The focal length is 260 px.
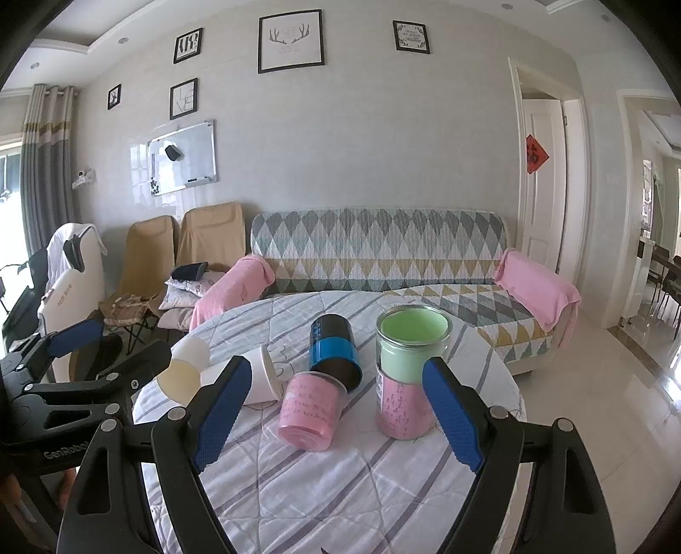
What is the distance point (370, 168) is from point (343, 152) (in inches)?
7.49

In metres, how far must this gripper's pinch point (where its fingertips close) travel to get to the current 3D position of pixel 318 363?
0.172

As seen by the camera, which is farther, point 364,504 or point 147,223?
point 147,223

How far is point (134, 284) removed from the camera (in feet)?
5.084

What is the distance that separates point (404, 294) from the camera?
1.361 metres

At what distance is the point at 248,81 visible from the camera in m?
1.216

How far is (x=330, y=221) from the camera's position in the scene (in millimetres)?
1444

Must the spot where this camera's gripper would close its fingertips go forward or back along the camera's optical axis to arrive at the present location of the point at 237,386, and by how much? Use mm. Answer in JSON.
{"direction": "back", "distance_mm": 34}

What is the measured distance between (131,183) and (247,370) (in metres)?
2.239

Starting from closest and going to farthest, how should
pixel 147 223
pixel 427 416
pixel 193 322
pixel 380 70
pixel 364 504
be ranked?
pixel 364 504 → pixel 427 416 → pixel 193 322 → pixel 380 70 → pixel 147 223

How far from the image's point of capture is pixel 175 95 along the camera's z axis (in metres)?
1.198

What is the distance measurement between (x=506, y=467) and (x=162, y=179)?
2088 millimetres

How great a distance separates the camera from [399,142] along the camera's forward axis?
137.5 centimetres

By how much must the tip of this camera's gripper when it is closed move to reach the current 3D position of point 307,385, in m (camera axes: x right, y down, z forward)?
(-0.029, 0.058, 0.125)

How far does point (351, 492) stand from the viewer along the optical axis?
187 millimetres

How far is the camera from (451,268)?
1417 mm

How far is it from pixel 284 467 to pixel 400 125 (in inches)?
66.64

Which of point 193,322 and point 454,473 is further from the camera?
point 193,322

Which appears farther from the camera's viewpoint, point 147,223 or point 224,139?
point 147,223

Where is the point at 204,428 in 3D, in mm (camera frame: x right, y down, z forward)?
(-40, 42, 66)

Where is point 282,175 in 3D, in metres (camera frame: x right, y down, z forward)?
(-0.321, -0.707, 1.466)

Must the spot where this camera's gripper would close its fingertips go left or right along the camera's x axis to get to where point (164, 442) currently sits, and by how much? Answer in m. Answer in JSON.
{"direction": "left", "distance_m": 0.050}

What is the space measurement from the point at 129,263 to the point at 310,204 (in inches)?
57.15

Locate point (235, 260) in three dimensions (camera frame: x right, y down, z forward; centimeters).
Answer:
(-61.8, -19.7, 152.8)

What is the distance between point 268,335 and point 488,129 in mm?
1851

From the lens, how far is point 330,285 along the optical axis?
4.788 feet

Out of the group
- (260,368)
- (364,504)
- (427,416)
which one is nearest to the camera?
(364,504)
